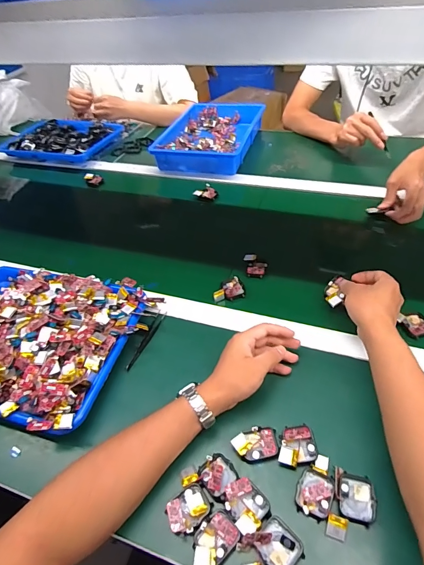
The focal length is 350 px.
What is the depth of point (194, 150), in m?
0.984
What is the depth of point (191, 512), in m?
0.385
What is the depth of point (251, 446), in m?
0.420
